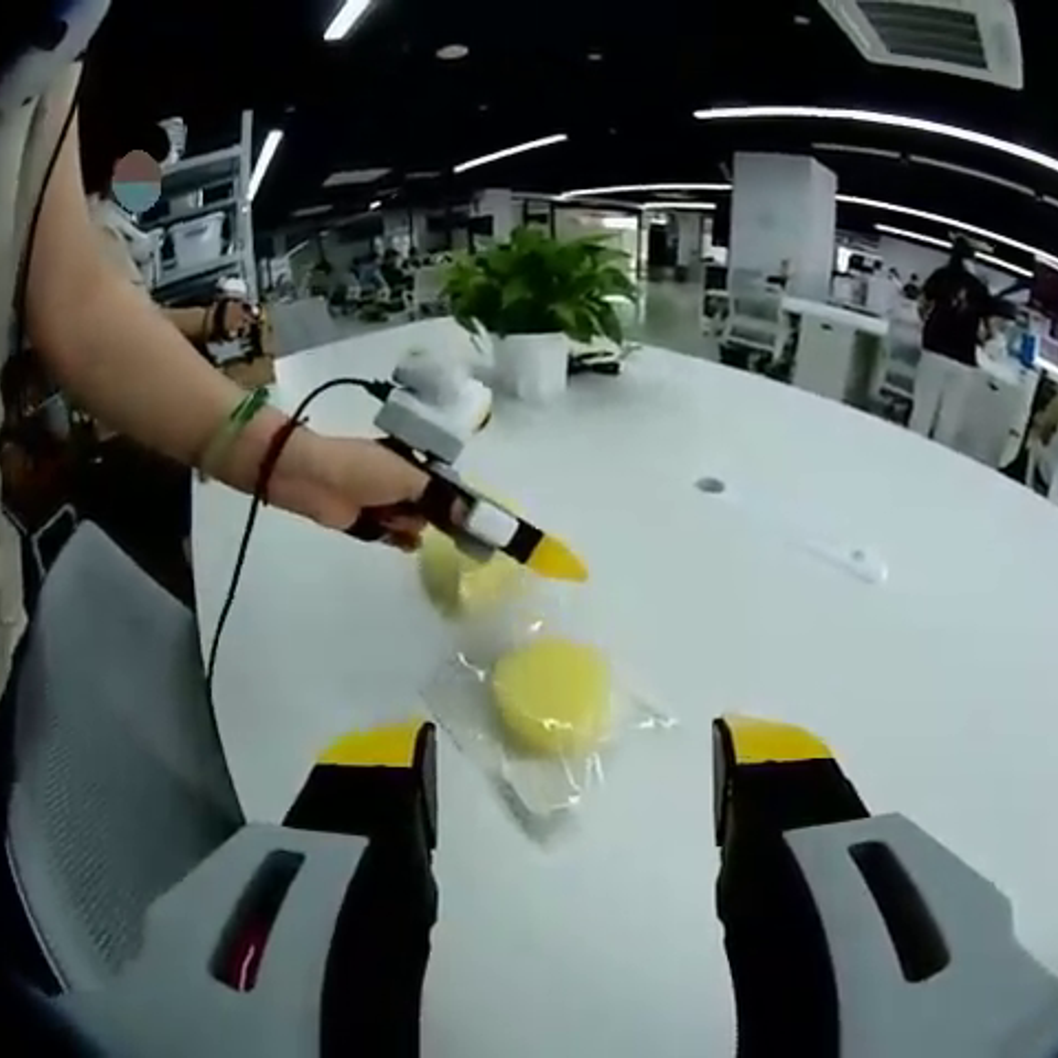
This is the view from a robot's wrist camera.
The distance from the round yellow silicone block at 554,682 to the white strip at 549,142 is 616cm.
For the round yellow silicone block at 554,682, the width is 8cm.
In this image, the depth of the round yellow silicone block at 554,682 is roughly 30cm.
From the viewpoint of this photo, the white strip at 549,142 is 425cm away.
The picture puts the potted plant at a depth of 74cm.
